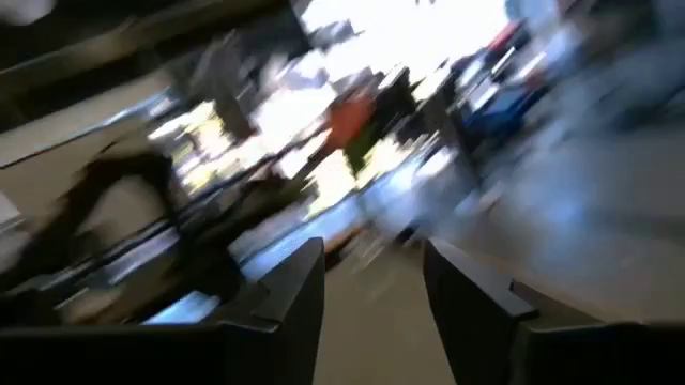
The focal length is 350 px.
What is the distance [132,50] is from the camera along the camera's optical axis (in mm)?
3012

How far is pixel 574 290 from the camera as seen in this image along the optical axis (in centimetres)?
158.0

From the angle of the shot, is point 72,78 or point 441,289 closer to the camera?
point 441,289

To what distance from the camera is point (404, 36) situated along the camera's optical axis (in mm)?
3660

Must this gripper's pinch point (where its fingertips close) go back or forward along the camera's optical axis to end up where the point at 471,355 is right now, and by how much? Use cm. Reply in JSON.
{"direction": "back", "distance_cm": 3.3}

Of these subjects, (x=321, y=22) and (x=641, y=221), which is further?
(x=321, y=22)

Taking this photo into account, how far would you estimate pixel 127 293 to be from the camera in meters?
1.171

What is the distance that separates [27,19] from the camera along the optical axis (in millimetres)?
2702

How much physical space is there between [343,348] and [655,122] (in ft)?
10.850

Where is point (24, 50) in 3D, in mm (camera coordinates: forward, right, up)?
(2755, -2588, 1135)

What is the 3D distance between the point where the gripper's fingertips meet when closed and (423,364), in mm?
398

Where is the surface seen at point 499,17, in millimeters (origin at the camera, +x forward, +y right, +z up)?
(3653, 1588, 1857)

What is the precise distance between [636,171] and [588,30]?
1650mm

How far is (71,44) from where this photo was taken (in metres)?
2.862

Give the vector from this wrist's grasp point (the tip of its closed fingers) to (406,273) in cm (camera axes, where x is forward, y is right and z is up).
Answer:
(54.6, 9.7, -13.2)

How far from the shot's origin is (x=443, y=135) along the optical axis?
342.1cm

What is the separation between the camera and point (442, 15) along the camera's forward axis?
3.668 meters

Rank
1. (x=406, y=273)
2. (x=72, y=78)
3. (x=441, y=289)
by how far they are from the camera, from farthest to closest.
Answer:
(x=72, y=78) > (x=406, y=273) > (x=441, y=289)

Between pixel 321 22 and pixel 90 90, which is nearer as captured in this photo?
pixel 90 90

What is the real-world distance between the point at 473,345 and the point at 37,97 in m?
3.784

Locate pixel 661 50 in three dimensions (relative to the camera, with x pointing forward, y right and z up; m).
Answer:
(2.872, 2.598, 1.184)

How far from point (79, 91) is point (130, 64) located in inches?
17.81

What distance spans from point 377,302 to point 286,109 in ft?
9.736

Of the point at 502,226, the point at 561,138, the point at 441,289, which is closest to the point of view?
the point at 441,289

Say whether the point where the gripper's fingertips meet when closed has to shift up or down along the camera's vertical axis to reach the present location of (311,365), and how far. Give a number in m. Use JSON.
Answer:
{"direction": "down", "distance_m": 0.024}

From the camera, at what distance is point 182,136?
9.894 feet

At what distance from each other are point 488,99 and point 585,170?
141.4cm
